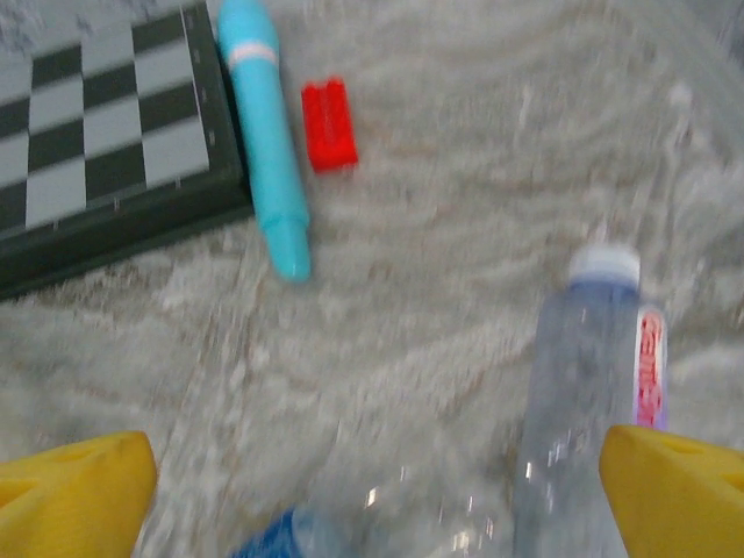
Is the blue-labelled bottle at pixel (619, 336) left or right of the robot hand?
A) right B) left
Answer:
A
How far in the gripper's pointing direction does the blue-labelled bottle at pixel (619, 336) lie beyond the fingertips?
Answer:
4 inches
